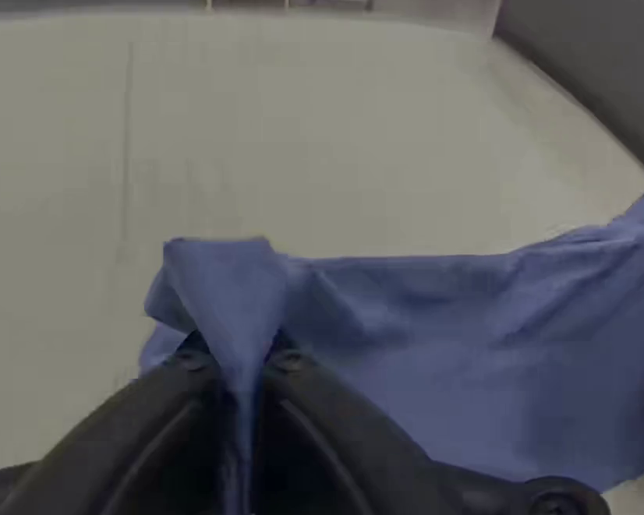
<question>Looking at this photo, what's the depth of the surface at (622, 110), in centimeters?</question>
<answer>~88.6 centimeters</answer>
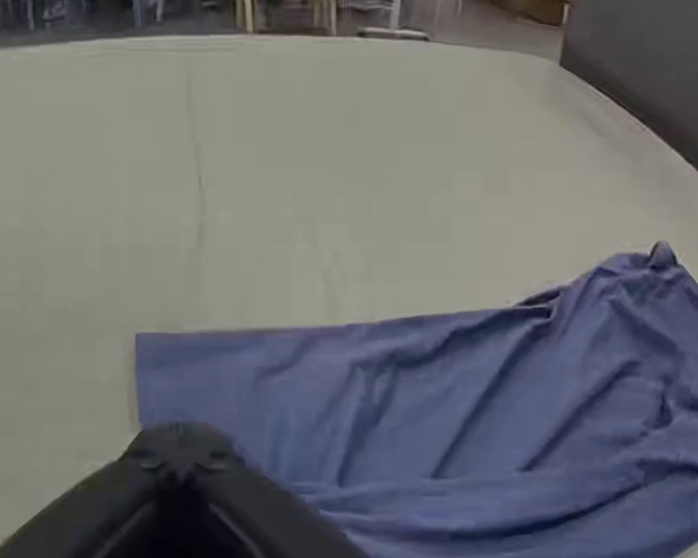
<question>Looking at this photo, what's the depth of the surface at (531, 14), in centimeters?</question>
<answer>~467.6 centimeters</answer>
